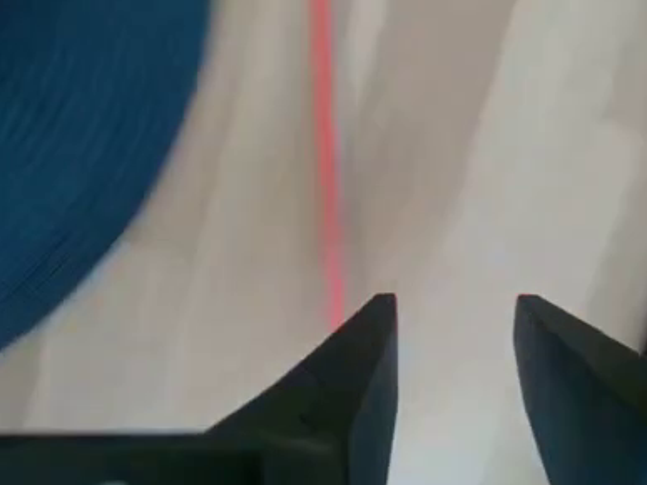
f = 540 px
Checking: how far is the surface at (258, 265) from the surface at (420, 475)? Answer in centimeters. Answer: About 12.5 cm.
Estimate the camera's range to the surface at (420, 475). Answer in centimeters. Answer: About 25.1 cm.
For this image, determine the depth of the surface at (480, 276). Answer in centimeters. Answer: About 23.2 cm.
